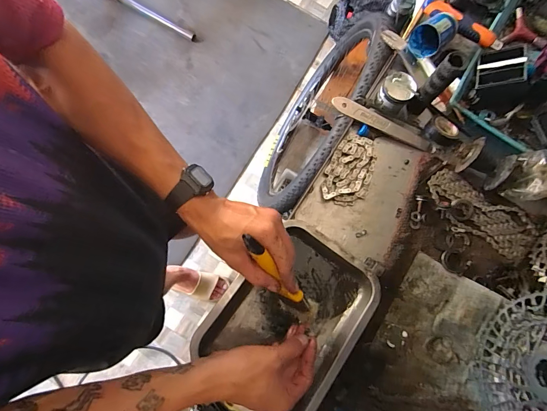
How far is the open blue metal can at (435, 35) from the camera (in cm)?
57.3
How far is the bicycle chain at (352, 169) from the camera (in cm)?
54.7
